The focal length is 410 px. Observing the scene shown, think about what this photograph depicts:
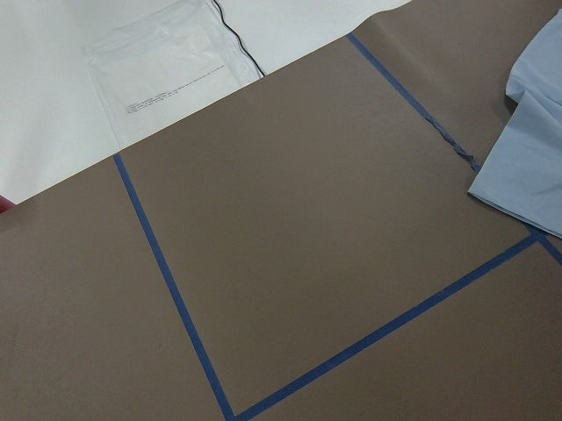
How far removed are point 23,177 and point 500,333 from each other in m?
0.78

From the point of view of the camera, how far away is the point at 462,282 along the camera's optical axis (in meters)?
0.46

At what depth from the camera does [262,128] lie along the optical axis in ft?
1.91

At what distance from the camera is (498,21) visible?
24.15 inches

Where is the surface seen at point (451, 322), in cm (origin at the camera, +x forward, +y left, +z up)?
(44.3, -18.5, -11.9)

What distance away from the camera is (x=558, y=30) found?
0.59m

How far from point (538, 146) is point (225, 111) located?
42.4cm

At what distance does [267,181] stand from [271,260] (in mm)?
111

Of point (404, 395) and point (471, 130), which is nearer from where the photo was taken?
point (404, 395)

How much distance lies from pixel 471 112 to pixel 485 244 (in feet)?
0.62

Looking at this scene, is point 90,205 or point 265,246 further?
point 90,205

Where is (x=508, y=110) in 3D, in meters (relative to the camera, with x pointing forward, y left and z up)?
(0.546, -0.304, 0.137)

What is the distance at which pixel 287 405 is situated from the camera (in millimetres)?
429

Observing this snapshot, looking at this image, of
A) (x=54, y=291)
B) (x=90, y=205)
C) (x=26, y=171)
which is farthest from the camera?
(x=26, y=171)

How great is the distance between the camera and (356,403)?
0.42 meters

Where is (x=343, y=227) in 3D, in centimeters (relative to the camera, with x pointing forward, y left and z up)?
(50.5, -7.7, -1.8)

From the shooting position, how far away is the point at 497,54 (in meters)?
0.59

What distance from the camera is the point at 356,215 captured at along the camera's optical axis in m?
0.51

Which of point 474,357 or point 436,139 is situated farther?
point 436,139

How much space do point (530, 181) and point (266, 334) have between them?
368mm

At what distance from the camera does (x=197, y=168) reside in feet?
1.86

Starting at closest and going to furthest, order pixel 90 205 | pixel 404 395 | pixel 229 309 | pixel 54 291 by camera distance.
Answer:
pixel 404 395, pixel 229 309, pixel 54 291, pixel 90 205

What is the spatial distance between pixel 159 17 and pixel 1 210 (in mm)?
511
